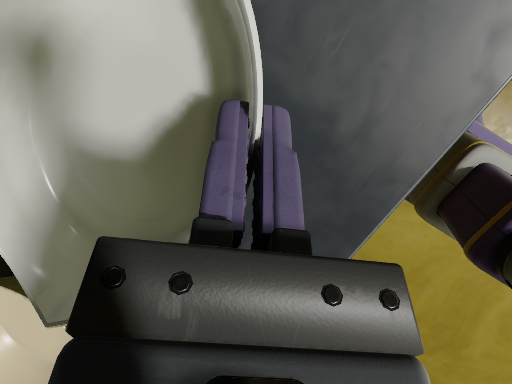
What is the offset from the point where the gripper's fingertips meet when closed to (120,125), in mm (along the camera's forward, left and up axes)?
(33, 65, 4)

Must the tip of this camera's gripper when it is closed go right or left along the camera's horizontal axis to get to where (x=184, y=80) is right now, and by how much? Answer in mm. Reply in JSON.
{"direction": "left", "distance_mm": 31}

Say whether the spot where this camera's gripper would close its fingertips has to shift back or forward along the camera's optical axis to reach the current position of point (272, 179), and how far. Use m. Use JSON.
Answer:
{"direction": "back", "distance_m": 0.028}

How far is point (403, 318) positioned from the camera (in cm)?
6.9

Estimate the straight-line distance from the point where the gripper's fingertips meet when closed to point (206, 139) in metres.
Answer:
0.04

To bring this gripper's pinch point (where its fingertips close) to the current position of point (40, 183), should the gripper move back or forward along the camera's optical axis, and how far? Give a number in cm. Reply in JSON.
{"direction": "forward", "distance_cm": 4.5}

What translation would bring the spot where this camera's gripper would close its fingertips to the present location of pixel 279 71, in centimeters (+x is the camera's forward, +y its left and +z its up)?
(7.5, -1.6, 4.6)

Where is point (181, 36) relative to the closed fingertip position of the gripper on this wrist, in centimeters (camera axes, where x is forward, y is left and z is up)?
(1.3, 3.1, 3.8)

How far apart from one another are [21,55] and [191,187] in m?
0.10

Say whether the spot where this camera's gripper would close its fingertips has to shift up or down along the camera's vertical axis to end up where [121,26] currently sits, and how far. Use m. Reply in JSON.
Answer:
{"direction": "up", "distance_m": 0.044}

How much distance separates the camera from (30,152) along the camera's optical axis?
0.17m

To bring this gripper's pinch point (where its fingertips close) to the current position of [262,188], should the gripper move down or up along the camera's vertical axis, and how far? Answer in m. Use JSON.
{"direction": "down", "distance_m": 0.027}

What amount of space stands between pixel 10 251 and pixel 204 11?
142 mm

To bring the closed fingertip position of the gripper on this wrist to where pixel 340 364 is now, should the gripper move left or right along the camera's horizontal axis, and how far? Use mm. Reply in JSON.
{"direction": "right", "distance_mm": 17}

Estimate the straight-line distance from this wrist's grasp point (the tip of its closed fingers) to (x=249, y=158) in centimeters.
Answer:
2.0

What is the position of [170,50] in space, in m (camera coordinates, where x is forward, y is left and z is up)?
(0.143, 0.037, 0.062)

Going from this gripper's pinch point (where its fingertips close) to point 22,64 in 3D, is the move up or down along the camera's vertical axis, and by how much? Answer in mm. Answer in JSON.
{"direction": "up", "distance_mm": 29}

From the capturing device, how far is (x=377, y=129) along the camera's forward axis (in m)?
0.20

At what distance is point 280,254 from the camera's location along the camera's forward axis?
0.07 metres

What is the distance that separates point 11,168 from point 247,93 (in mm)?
122
